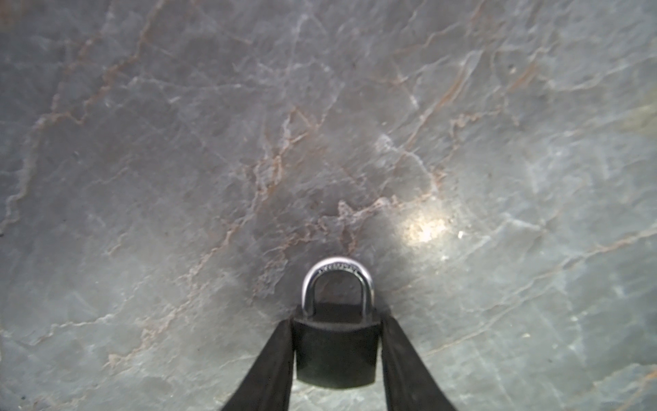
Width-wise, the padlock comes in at 3 cm.
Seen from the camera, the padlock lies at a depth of 8 cm.
